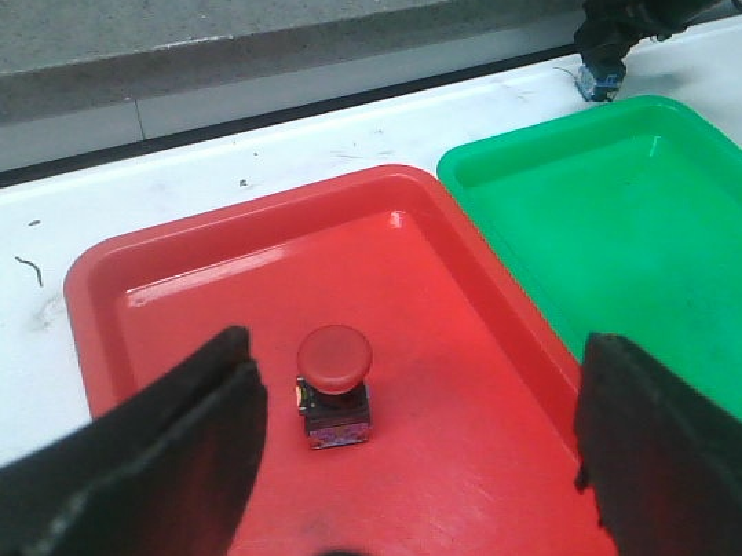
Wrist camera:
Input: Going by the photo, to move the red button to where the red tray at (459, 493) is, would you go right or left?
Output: right
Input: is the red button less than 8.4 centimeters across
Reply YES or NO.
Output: YES
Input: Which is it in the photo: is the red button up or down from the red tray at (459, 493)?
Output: up
